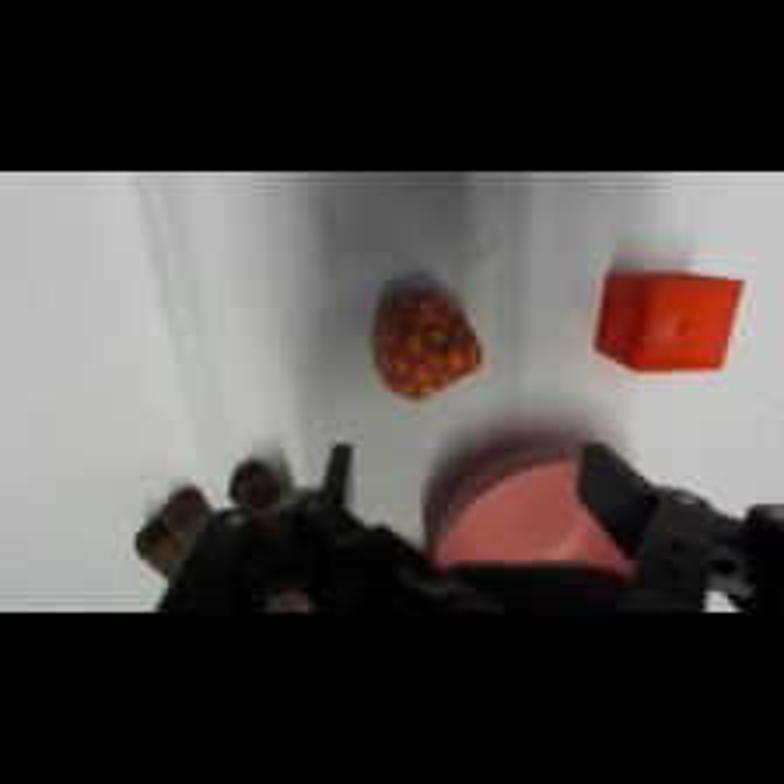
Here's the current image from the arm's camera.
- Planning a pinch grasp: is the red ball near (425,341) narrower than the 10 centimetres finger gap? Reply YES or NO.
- YES.
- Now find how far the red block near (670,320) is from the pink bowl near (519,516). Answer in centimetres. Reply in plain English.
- The pink bowl near (519,516) and the red block near (670,320) are 19 centimetres apart.
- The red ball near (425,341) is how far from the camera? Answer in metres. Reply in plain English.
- The distance between the lens and the red ball near (425,341) is 0.25 metres.
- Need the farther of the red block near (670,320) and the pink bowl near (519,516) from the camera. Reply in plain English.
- In this photo, of the red block near (670,320) and the pink bowl near (519,516), the more distant one is the pink bowl.
